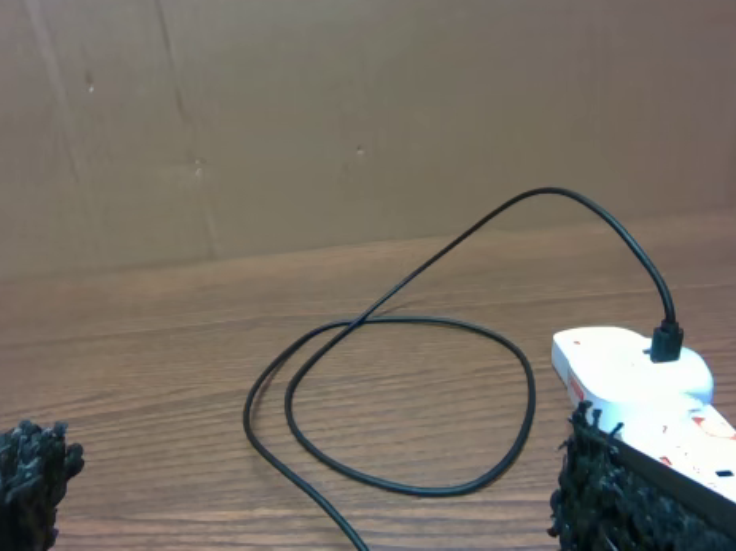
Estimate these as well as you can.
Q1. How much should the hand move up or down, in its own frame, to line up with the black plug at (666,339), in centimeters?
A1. It's 8.3 cm down.

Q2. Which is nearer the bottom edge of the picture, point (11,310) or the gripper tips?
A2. The gripper tips are closer to the bottom edge than point (11,310).

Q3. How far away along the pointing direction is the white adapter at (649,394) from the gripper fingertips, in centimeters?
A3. 15.0 cm more.

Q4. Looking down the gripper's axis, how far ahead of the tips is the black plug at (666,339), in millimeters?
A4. Approx. 167 mm.

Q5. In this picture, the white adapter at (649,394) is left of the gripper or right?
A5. Right, no doubt.

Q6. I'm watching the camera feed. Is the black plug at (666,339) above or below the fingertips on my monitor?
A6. The black plug at (666,339) appears above the fingertips in the image.

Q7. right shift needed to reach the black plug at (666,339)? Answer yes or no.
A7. Yes.

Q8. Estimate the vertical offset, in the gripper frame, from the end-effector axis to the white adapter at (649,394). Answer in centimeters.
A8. The gripper should go 10.7 cm down.

